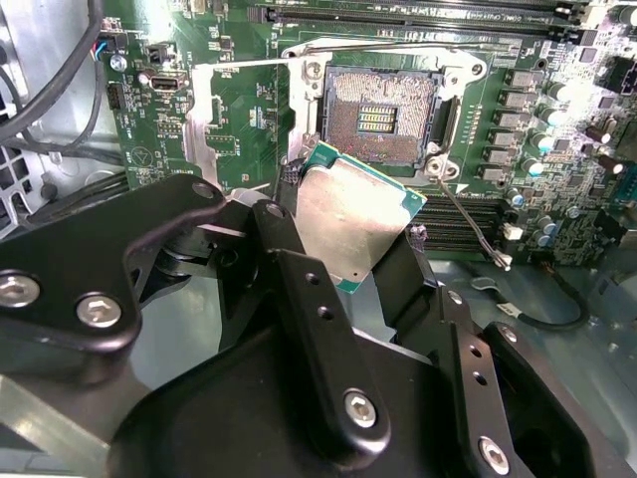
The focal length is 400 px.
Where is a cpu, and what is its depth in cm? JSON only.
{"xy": [352, 213], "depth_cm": 14.5}
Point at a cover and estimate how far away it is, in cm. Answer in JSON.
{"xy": [205, 120], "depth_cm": 21.4}
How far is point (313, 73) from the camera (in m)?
0.196
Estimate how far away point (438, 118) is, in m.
0.210
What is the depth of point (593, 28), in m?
0.178
